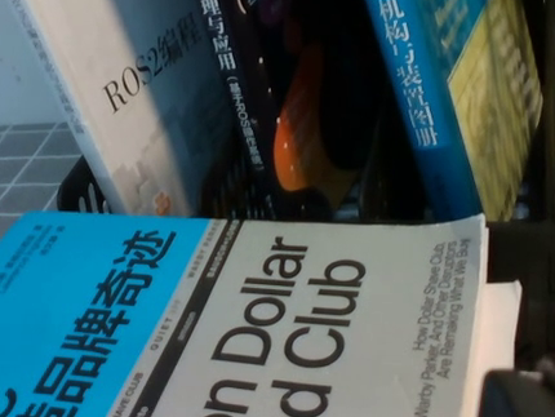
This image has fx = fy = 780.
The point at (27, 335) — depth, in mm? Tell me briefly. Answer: 327 mm, roughly.
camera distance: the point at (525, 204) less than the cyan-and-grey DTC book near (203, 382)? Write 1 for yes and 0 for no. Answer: 0
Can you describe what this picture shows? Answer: A blue and grey book lies in front of several other books with Chinese titles, which stand in what looks like a black holder.
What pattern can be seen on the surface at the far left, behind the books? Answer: A grid of grey tiles with pale lines
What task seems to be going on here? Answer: It looks like books are being handled or sorted.
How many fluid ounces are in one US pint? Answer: 16 fluid ounces
